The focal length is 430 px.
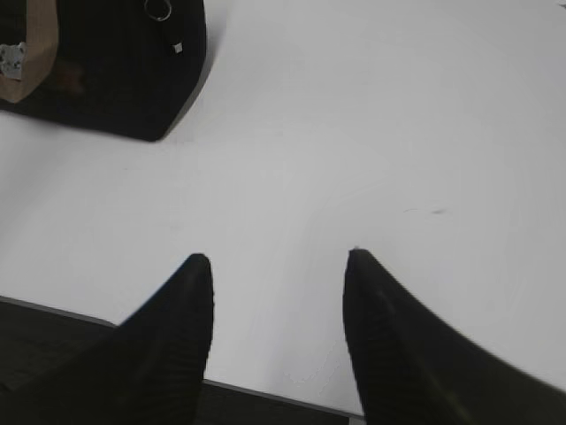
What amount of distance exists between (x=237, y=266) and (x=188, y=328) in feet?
0.82

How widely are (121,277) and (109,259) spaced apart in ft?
0.06

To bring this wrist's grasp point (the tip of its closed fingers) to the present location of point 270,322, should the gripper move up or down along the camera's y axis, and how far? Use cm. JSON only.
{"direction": "down", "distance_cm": 6.7}

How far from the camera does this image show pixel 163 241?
34.9cm

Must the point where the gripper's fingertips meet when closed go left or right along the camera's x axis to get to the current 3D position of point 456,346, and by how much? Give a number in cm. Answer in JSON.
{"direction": "right", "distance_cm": 3.1}

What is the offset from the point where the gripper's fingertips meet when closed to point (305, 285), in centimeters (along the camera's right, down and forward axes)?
(1.7, 4.3, 21.1)

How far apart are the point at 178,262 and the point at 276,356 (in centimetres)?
10.4

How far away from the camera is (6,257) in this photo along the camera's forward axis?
341 mm

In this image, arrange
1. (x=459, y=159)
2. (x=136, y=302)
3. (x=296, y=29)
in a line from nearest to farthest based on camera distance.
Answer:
(x=136, y=302) < (x=459, y=159) < (x=296, y=29)

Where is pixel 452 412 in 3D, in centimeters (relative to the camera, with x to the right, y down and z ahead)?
(2.1, 2.8, 5.6)

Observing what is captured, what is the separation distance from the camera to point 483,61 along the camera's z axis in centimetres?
45.9

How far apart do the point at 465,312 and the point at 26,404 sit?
0.32 meters

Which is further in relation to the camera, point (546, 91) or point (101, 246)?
point (546, 91)

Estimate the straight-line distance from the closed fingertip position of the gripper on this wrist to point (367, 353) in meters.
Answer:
0.03

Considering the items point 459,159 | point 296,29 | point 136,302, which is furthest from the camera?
point 296,29

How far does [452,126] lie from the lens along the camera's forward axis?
41.4 cm

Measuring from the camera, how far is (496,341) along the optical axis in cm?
31.3

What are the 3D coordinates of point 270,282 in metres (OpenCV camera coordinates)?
(-0.011, 0.066, 0.333)

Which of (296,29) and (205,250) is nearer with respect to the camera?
(205,250)

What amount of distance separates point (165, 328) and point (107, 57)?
1.086ft

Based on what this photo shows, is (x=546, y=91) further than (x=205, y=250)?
Yes

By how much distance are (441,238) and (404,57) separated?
209 millimetres

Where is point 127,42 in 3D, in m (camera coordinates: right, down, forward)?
(-0.125, -0.123, 0.348)

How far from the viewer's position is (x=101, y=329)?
314mm

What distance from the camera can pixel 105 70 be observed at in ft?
1.20

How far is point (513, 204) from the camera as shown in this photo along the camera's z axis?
1.216 feet

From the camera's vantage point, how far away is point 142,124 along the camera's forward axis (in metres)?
0.40
